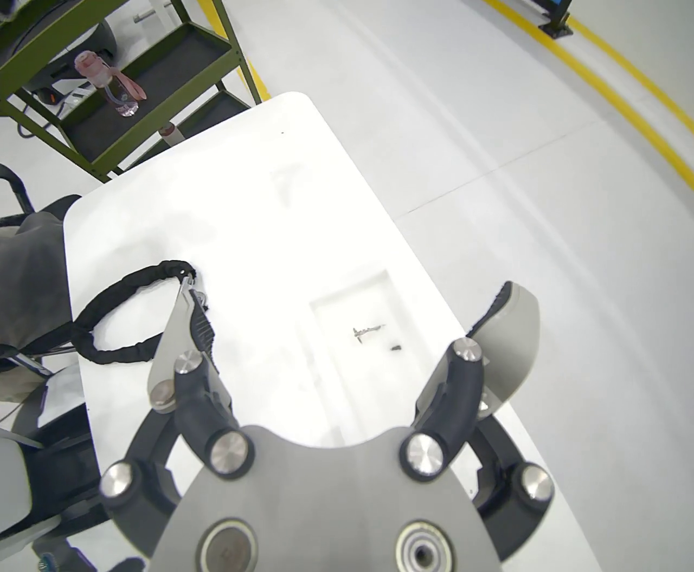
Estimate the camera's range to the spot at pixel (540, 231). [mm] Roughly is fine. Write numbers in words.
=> one thousand nine millimetres
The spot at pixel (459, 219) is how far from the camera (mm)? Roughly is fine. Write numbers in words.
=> one thousand forty-seven millimetres
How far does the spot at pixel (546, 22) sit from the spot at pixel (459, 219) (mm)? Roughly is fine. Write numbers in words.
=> one thousand five hundred seventy-three millimetres
